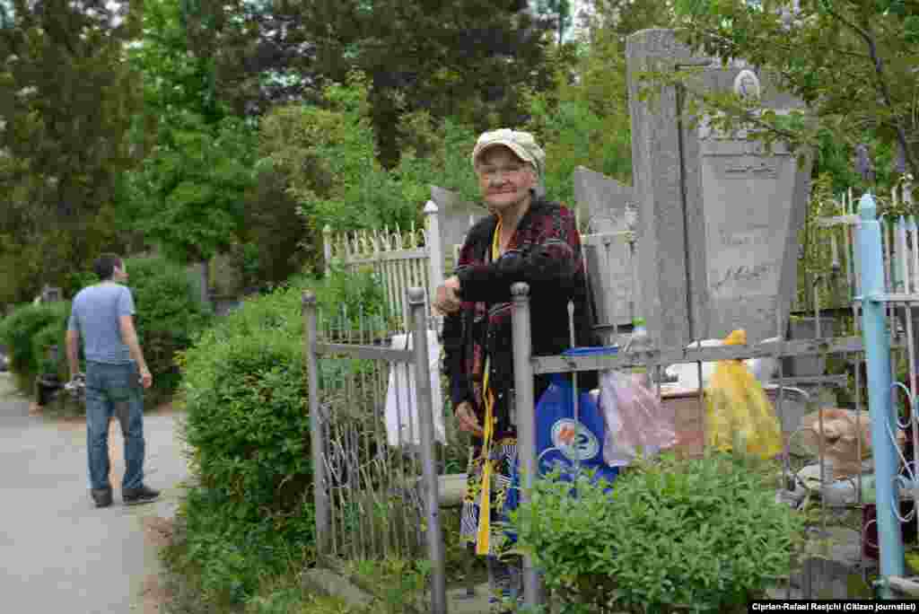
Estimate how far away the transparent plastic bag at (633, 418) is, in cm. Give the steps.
Endpoints: (627, 369), (627, 466)
Actual size ≈ 32.4 cm
Size in the image = 466 − 369 = 97 px
Focal length ≈ 1090 px
Depth = focal length × actual size / size in the image = 1090 × 32.4 / 97 = 364.1 cm
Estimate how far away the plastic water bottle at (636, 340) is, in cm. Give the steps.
Endpoints: (636, 317), (642, 374)
Actual size ≈ 19.4 cm
Size in the image = √((642 − 636)² + (374 − 317)²) = 57 px
Depth = focal length × actual size / size in the image = 1090 × 19.4 / 57 = 371.0 cm
